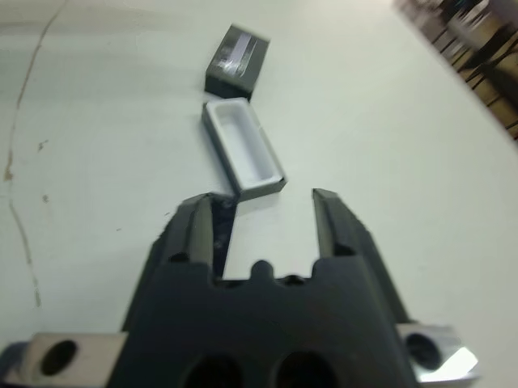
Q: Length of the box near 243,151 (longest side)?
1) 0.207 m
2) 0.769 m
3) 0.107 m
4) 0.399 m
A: 3
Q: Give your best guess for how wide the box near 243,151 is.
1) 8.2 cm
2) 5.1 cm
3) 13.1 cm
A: 2
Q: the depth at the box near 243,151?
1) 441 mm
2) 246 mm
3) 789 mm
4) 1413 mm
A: 2
